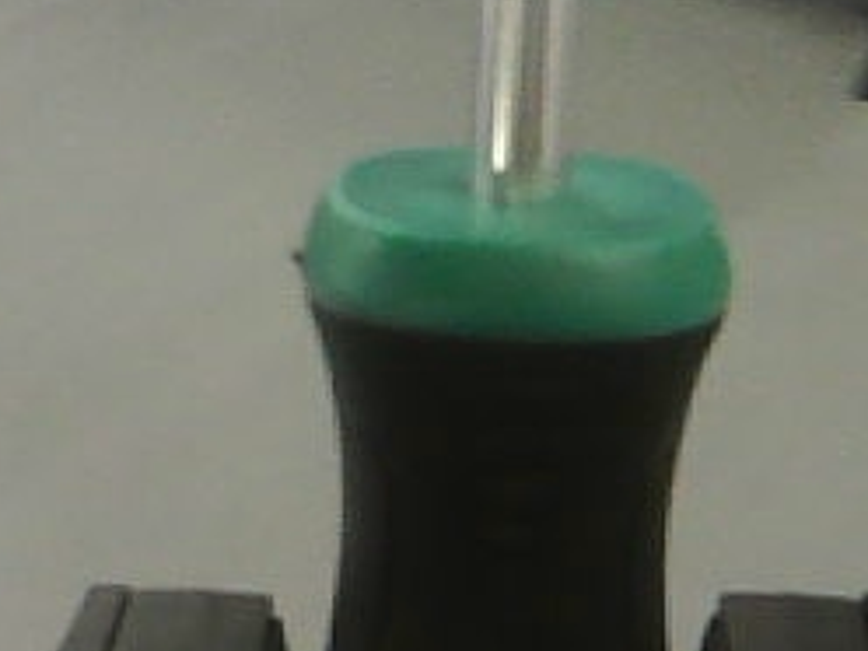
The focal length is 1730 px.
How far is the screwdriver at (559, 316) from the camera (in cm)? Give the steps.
Real size ≈ 2.2 cm
Opposite edges: (315, 312), (718, 319)
Apparent size = √((718 - 315)² + (319 - 312)²) = 403 px
Distance = focal length × real size / apparent size = 1730 × 2.2 / 403 = 9.4 cm
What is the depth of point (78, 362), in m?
2.063
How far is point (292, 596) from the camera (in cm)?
168.9
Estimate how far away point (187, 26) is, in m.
2.805
